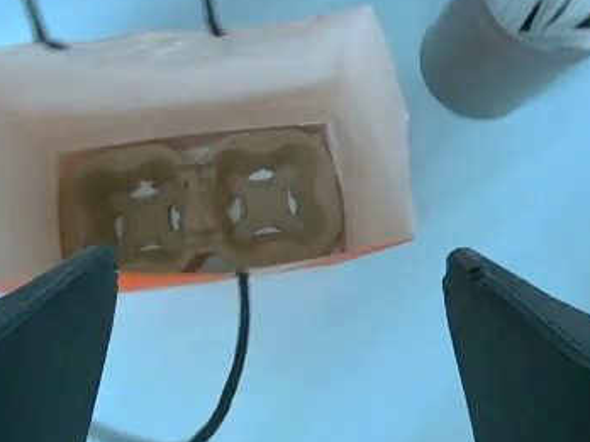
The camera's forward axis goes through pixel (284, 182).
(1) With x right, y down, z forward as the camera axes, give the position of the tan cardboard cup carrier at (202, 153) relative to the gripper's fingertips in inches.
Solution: [-2.5, -1.6, 14.7]
